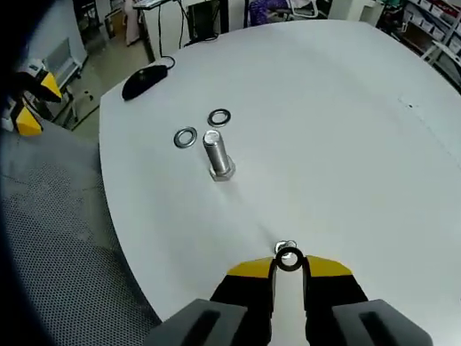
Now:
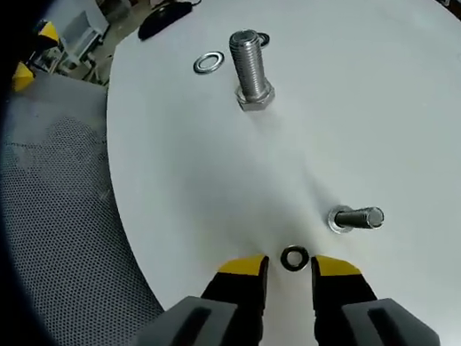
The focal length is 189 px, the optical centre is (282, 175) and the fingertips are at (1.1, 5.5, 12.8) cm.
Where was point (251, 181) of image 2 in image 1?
[223, 232]
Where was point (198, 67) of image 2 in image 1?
[177, 140]
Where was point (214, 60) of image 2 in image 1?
[190, 135]
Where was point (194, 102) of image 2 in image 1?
[175, 173]
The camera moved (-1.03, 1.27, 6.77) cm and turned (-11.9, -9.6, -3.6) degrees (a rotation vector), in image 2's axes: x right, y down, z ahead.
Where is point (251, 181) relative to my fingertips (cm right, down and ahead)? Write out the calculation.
Match in image 1: (223, 232)
Lens distortion: small
With the camera's turn undone = (223, 232) rotated by (11.9, 9.6, 3.6) degrees = (256, 187)
Parallax in y = 187 - 181 = 6 px, too small to triangulate
Estimated depth ≈ 13.6 cm
Right of the camera = (x - centre x) · depth / focal length = (251 - 282) · 13.6 / 189 = -2.2 cm
Down from the camera = (y - centre y) · depth / focal length = (181 - 175) · 13.6 / 189 = 0.4 cm
From the fingertips = (right, down, depth) - fingertips = (-2.2, 0.4, 13.6) - (1.1, 5.5, 12.8) = (-3.3, -5.1, 0.8) cm
Between the fingers? no
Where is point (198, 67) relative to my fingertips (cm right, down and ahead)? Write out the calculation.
Match in image 1: (177, 140)
Lens distortion: too large to triangulate
Estimated depth ≈ 16.7 cm
Right of the camera ≈ -9.2 cm
Down from the camera ≈ -12.0 cm
From the fingertips = (right, down, depth) - fingertips = (-9.2, -12.0, 16.7) - (1.1, 5.5, 12.8) = (-10.3, -17.5, 3.9) cm
Between the fingers? no
